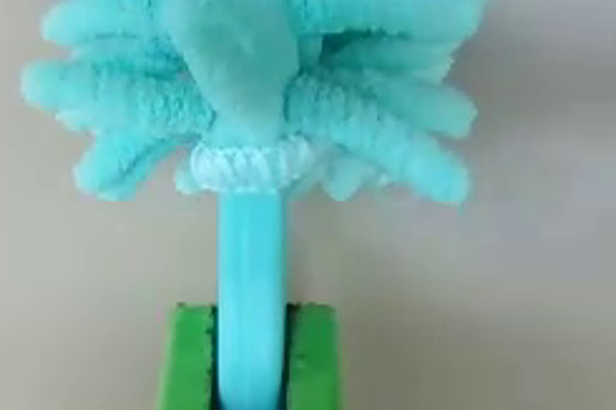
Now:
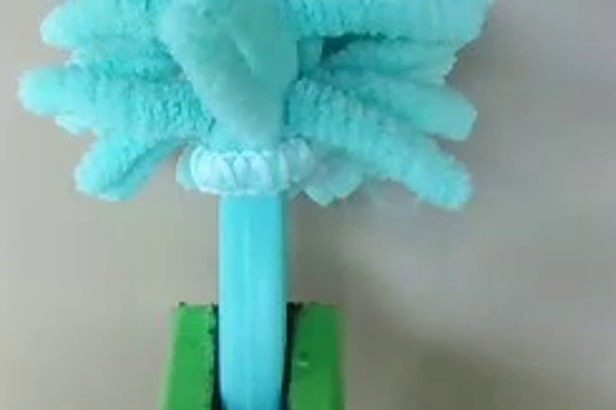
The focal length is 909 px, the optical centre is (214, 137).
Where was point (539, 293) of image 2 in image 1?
hidden
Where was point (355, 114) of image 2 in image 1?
moved
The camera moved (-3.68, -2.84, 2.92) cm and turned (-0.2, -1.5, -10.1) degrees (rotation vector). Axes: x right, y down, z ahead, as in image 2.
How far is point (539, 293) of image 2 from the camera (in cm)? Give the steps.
Same point in image 1: hidden, so can't triangulate
Estimated depth ~ 17.9 cm
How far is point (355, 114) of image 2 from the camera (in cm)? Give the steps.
Same point in image 1: it moved, so can't triangulate
Estimated depth ~ 11.3 cm
